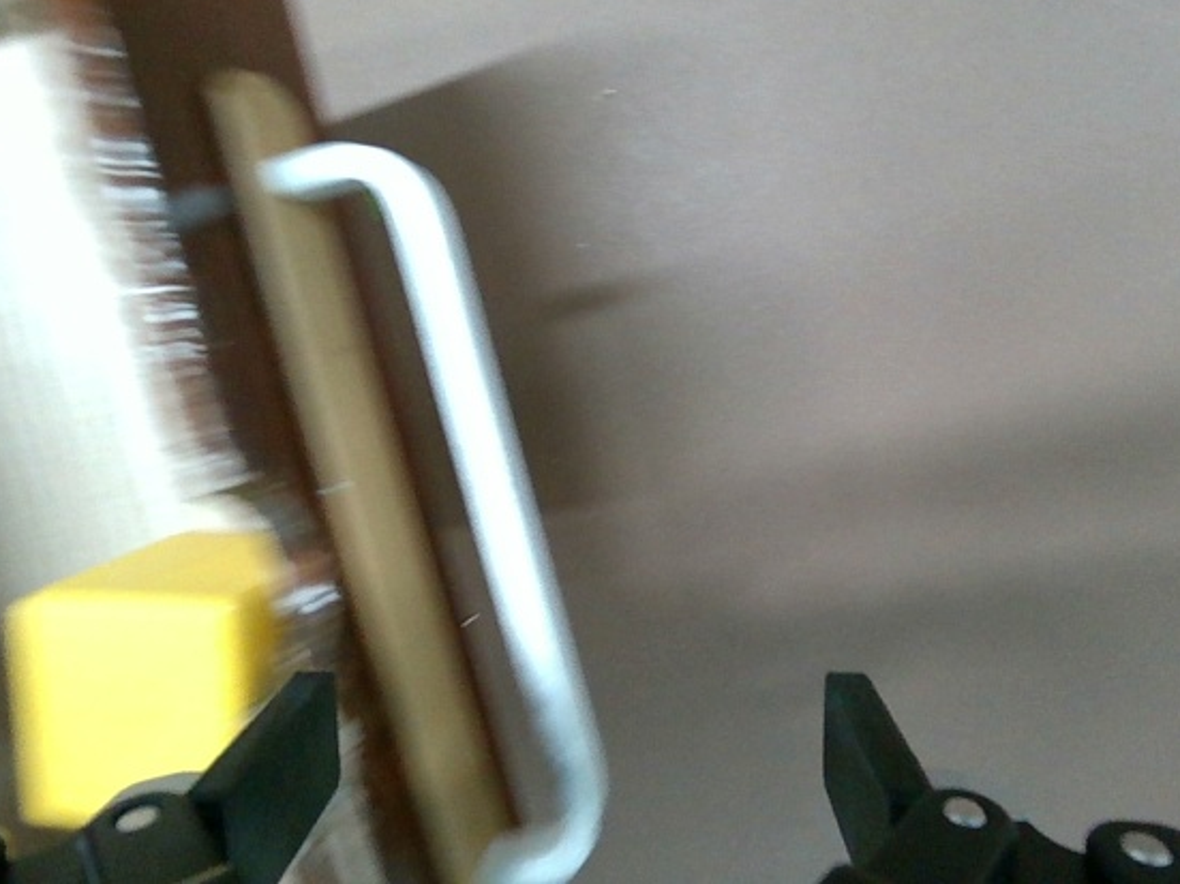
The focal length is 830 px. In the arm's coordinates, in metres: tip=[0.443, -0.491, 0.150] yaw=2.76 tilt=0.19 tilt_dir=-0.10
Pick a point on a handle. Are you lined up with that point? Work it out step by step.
Handle: at (542, 852)
Spot straight below the gripper: (679, 483)
Gap right in the picture ~ -0.012 m
Gap up in the picture ~ -0.043 m
Picture right, in the arm's axes = (cos(yaw), sin(yaw)) = (cos(2.76), sin(2.76)) = (-0.928, 0.372)
Picture up, in the arm's axes = (-sin(yaw), cos(yaw)) = (-0.372, -0.928)
Move = gap right * picture right + gap up * picture up = -0.012 * (-0.928, 0.372) + (-0.043) * (-0.372, -0.928) = (0.027, 0.035) m
Target = tip + move = (0.443, -0.491) + (0.027, 0.035) = (0.470, -0.456) m
Length of the move = sqrt(0.027**2 + 0.035**2) = 0.044 m
Lined up (within 0.02 m)? 0.044 >= 0.02, so no
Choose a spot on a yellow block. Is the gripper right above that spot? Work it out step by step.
Yellow block: at (138, 658)
Spot straight below the gripper: (679, 483)
Gap right in the picture ~ -0.088 m
Gap up in the picture ~ 0.007 m (measured parallel to the ground, though from here the point appears below the landing spot)
Picture right, in the arm's axes = (cos(yaw), sin(yaw)) = (cos(2.76), sin(2.76)) = (-0.928, 0.372)
Picture up, in the arm's axes = (-sin(yaw), cos(yaw)) = (-0.372, -0.928)
Move = gap right * picture right + gap up * picture up = -0.088 * (-0.928, 0.372) + 0.007 * (-0.372, -0.928) = (0.079, -0.039) m
Target = tip + move = (0.443, -0.491) + (0.079, -0.039) = (0.522, -0.530) m
Length of the move = sqrt(0.079**2 + (-0.039)**2) = 0.088 m
Lined up (within 0.02 m)? 0.088 >= 0.02, so no
